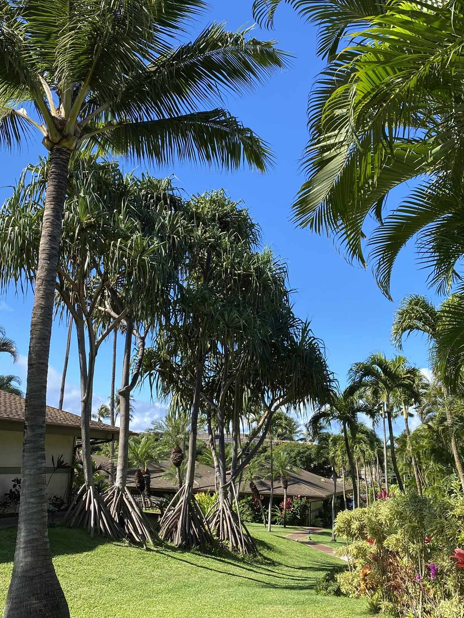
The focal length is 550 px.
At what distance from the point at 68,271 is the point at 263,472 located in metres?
34.5

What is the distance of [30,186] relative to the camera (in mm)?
12575

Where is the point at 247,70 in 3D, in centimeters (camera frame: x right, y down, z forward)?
(25, -383, 859)

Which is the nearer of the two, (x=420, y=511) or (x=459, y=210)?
(x=459, y=210)

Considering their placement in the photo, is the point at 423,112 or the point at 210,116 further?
the point at 210,116

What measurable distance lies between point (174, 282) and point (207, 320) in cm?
163

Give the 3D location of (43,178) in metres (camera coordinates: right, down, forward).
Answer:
(-4.26, -2.99, 12.64)

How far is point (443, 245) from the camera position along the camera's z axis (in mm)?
5721

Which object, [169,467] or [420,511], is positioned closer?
[420,511]

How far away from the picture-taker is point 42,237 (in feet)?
26.5

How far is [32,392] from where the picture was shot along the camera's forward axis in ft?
24.7

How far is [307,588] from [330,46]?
1314 centimetres

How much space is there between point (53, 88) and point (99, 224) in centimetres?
544

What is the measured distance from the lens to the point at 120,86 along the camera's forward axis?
7997 mm

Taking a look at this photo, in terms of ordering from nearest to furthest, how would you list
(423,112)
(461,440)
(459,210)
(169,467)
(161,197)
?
(423,112) → (459,210) → (161,197) → (461,440) → (169,467)

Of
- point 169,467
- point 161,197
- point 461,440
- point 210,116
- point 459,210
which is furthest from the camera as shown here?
point 169,467

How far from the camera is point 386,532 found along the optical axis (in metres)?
9.44

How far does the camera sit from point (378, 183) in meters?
4.73

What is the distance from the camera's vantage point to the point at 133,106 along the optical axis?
8711mm

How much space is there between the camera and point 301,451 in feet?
180

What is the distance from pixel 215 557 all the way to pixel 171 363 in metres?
5.90

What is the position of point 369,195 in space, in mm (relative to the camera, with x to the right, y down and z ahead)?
(1226, -1012, 4798)

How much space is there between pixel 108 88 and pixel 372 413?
23430 millimetres
